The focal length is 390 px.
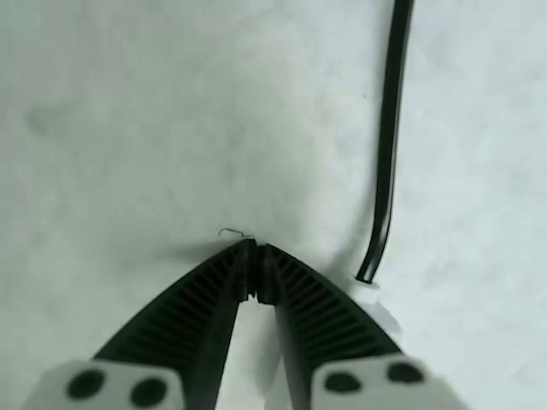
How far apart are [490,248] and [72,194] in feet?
0.513

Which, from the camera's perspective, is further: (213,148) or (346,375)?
(213,148)

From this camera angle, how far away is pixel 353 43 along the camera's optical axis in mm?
130

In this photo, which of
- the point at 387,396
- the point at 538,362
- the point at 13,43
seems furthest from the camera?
the point at 538,362

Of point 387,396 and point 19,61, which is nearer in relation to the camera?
point 387,396

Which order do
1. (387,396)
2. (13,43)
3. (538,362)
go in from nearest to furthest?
1. (387,396)
2. (13,43)
3. (538,362)

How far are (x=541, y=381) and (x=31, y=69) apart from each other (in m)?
0.236

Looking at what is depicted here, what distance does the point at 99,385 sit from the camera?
73 mm

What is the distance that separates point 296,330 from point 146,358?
3.4cm

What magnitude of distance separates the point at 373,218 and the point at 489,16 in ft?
0.259

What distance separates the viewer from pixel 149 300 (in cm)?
14.4

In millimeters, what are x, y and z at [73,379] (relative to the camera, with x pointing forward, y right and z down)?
(73, -37, 34)

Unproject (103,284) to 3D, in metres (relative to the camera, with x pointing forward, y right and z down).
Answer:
(0.141, -0.060, 0.031)

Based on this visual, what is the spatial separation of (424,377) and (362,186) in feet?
0.256

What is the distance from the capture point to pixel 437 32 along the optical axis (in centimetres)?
13.1

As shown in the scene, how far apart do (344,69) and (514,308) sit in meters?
0.120

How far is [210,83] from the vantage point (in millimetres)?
129

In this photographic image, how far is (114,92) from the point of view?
12.6 cm

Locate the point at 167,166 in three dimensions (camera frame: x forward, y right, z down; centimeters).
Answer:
(13.4, -3.5, -1.1)

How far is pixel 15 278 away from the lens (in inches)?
5.42

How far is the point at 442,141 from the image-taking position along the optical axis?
0.140 m

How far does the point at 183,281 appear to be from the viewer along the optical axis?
0.358 feet

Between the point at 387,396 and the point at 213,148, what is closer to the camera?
the point at 387,396
